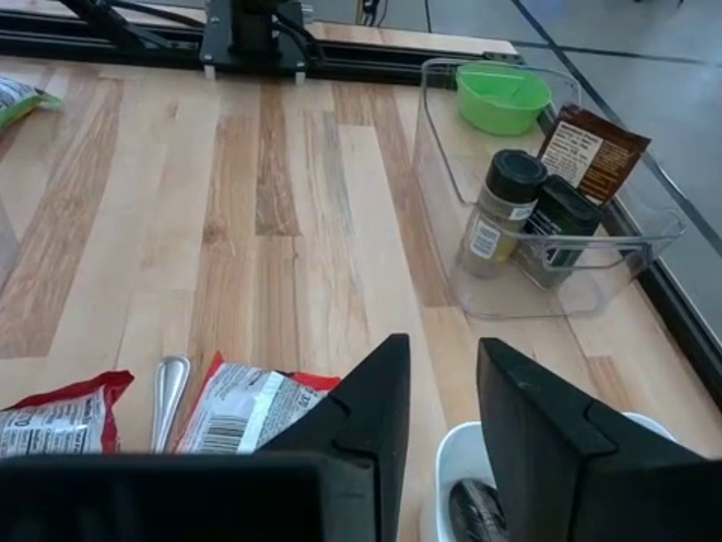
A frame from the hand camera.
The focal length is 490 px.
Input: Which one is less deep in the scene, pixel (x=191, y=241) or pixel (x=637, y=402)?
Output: Pixel (x=637, y=402).
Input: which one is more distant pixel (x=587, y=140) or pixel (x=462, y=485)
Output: Pixel (x=587, y=140).
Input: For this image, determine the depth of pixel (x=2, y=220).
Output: 16.4 inches.
